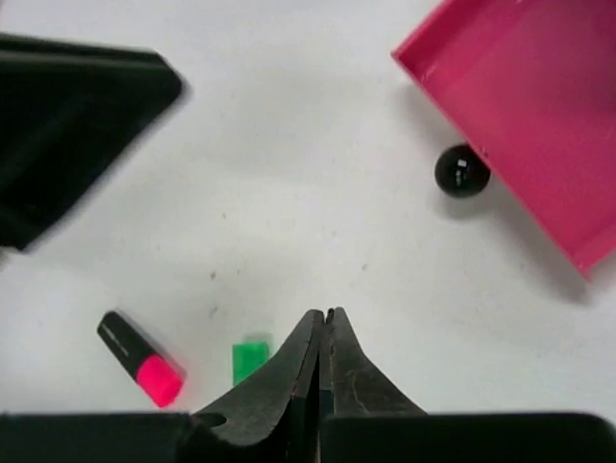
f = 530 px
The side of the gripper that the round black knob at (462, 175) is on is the right.
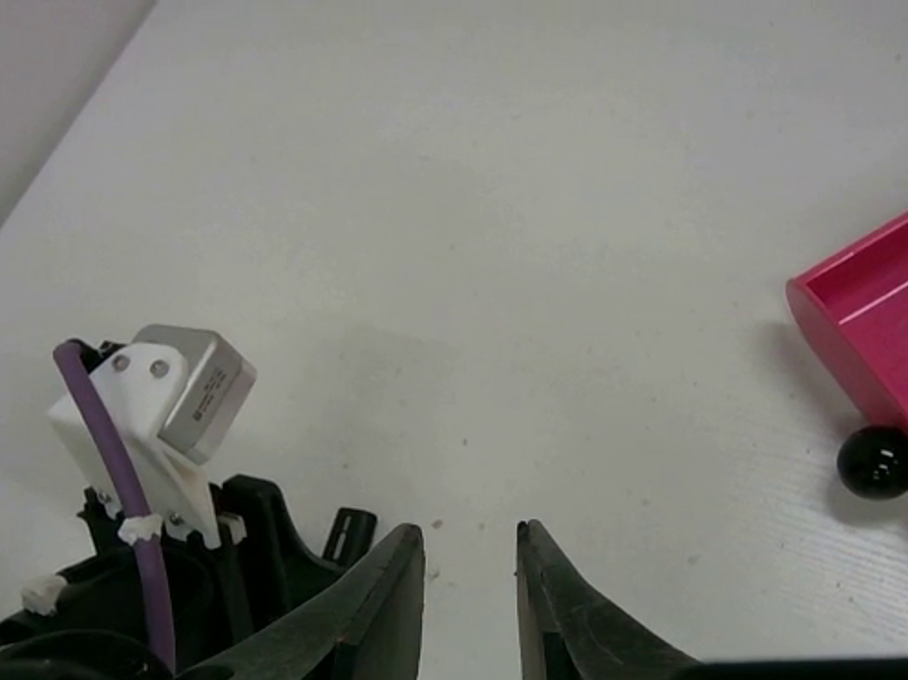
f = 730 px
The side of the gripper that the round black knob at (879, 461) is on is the right.
